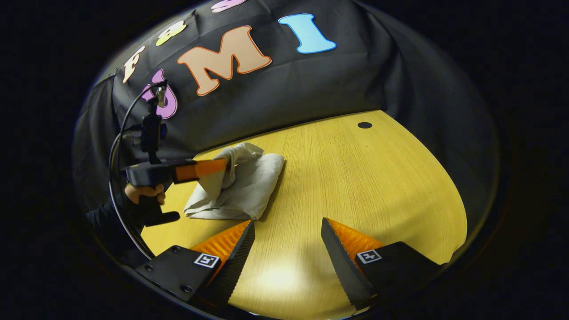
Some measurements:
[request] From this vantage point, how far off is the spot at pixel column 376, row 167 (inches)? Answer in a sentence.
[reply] Relative to the camera, the spot at pixel column 376, row 167 sits at a depth of 12.2in.
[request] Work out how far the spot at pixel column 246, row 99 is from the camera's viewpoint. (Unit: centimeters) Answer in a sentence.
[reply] From the viewpoint of this photo, the spot at pixel column 246, row 99 is 57.8cm away.
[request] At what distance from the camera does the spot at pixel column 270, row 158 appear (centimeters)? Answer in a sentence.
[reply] The estimated depth of the spot at pixel column 270, row 158 from the camera is 42.1cm.
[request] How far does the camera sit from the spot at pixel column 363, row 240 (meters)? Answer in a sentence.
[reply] In camera coordinates, the spot at pixel column 363, row 240 has a depth of 0.091m.
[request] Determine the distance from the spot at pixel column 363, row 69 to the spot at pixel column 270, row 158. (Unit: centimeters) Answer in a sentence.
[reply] The estimated distance from the spot at pixel column 270, row 158 to the spot at pixel column 363, row 69 is 57.4cm.
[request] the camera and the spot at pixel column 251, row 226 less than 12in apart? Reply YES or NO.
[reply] YES
